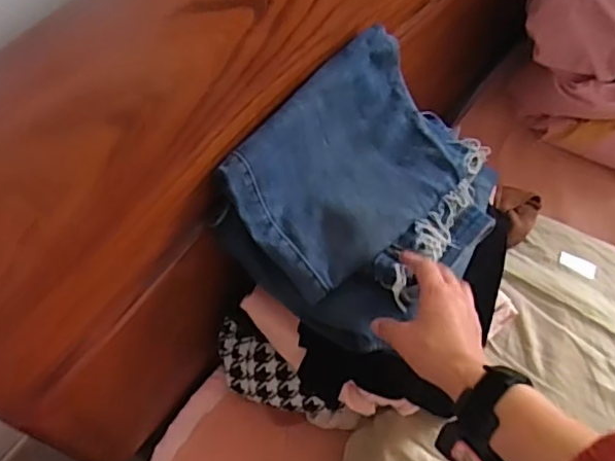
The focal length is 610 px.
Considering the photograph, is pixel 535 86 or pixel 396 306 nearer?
pixel 396 306

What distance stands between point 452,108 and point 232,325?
21.68 inches

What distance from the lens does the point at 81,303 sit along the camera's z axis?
0.577m

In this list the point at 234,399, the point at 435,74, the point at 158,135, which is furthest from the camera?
the point at 435,74

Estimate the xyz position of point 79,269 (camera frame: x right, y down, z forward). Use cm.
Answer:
(-20.3, 3.4, 54.5)

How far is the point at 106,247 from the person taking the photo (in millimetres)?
561

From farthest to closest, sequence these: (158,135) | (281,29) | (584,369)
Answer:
(584,369) → (281,29) → (158,135)

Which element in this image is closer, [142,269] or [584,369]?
[142,269]

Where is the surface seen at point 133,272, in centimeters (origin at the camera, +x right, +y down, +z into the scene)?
(-18.0, 4.3, 63.0)

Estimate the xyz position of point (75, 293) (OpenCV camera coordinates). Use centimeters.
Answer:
(-21.2, 5.8, 56.0)

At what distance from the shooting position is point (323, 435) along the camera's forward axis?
82.8 centimetres

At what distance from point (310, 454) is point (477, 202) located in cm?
40.5

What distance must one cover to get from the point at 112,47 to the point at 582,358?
2.200 ft

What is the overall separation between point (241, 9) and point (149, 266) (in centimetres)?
28.3

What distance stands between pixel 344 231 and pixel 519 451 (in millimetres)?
310

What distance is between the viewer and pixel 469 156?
28.62 inches

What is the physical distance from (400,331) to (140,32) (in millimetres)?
318

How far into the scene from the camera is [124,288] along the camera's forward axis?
63.6cm

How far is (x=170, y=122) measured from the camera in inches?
20.97

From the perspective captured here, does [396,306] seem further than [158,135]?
Yes

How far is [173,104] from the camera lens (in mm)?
524

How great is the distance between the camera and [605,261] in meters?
0.866

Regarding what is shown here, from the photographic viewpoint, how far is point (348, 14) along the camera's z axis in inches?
27.38
